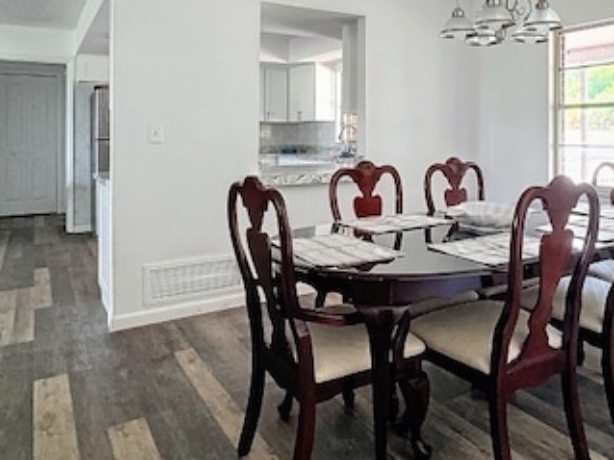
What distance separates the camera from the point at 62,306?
4.03m

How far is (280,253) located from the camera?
183cm

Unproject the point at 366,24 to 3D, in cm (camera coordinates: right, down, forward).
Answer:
(49, -169, 405)

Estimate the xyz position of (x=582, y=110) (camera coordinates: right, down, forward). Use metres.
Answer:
(2.16, -0.93, 3.78)

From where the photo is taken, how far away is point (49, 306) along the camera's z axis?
4043 millimetres

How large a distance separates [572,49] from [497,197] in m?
1.42

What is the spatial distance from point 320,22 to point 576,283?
12.2 feet

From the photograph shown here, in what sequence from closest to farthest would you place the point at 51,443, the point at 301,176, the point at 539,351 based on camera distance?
the point at 539,351
the point at 51,443
the point at 301,176

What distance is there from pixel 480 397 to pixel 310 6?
9.44 feet

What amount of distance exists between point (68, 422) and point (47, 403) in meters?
0.25

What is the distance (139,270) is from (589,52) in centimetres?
358

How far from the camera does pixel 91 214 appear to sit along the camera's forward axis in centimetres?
679

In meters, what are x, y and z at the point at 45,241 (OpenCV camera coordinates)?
(-2.82, 0.05, 6.31)

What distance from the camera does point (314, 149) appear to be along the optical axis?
23.6 feet

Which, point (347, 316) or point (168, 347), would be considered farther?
point (168, 347)

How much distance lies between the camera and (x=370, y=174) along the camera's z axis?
306 cm

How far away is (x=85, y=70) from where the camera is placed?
251 inches

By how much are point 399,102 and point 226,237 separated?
180 centimetres

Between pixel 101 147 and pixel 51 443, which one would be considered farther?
pixel 101 147

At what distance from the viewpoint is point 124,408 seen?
8.50 feet

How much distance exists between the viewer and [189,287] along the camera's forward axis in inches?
148

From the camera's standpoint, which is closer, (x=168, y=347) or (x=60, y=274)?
(x=168, y=347)

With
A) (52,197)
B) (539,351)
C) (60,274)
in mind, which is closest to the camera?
(539,351)
